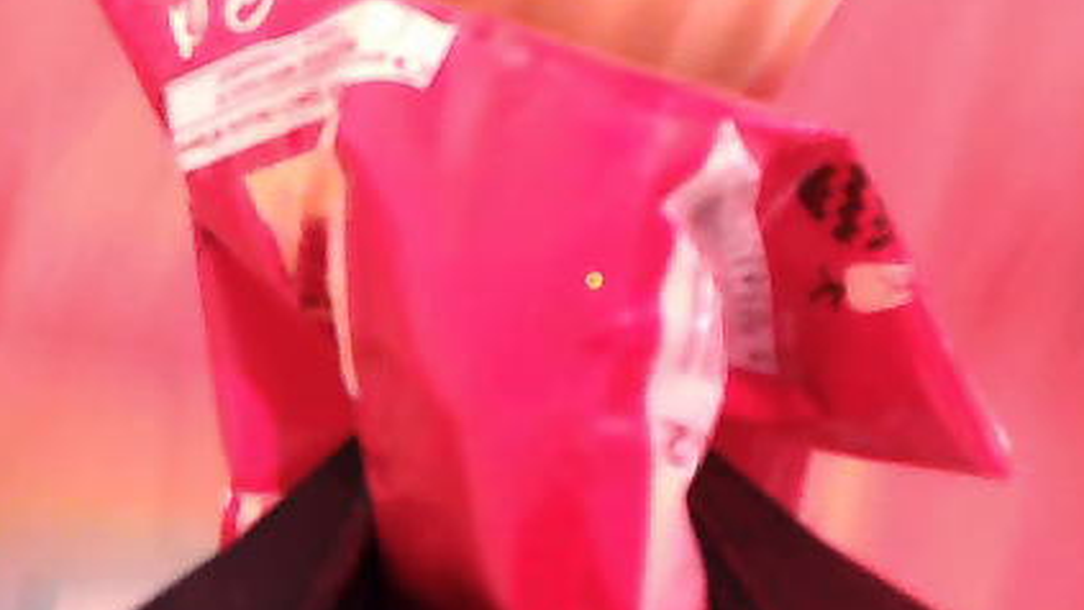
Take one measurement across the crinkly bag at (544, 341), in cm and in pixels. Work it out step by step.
Actual span ≈ 6.8 cm
Edges: (220, 419), (906, 256)
Span in the image = sqrt((906 - 220)^2 + (419 - 256)^2) = 705 px
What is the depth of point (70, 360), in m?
0.289
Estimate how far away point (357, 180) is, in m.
0.103
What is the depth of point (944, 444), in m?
0.118
